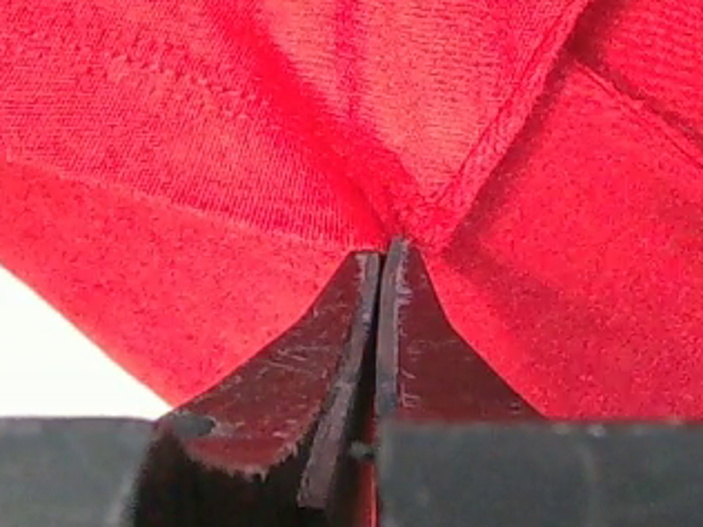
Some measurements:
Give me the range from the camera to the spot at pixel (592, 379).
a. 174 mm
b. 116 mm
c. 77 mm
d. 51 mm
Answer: a.
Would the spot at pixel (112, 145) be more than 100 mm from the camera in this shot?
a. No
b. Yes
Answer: b.
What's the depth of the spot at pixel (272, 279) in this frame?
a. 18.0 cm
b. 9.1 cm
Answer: a.
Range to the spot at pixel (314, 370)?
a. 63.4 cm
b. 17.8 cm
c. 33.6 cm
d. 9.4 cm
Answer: d.
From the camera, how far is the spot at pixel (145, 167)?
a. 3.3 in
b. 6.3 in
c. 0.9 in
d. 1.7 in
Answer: b.
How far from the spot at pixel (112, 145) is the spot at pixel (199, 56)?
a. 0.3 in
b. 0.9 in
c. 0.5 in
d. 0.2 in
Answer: b.
